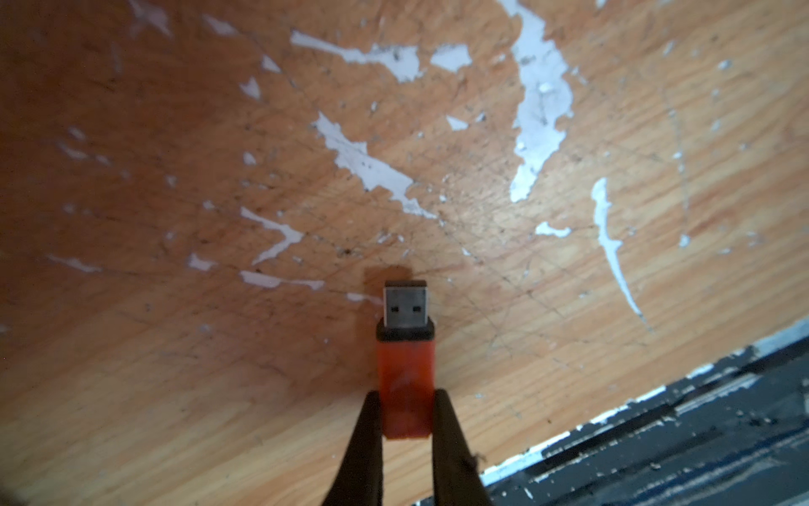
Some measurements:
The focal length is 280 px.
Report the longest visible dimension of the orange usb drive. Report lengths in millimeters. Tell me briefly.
Looks like 48 mm.
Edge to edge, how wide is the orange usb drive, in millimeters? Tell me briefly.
Best guess: 17 mm.
